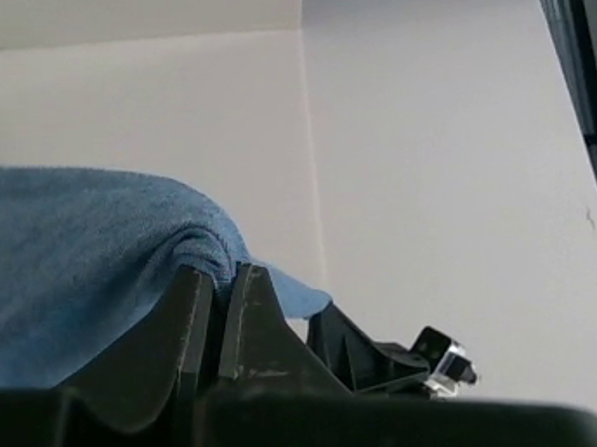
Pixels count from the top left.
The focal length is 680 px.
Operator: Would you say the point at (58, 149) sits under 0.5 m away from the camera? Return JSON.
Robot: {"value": false}
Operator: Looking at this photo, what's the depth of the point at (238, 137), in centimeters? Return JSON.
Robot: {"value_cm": 103.2}
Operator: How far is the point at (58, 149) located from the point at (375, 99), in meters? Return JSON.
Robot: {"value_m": 0.493}
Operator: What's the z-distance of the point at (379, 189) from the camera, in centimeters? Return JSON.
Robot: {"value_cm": 99.9}
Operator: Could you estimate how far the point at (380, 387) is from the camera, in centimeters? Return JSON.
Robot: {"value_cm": 58.4}
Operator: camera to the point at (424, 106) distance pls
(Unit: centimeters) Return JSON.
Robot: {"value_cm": 101.6}
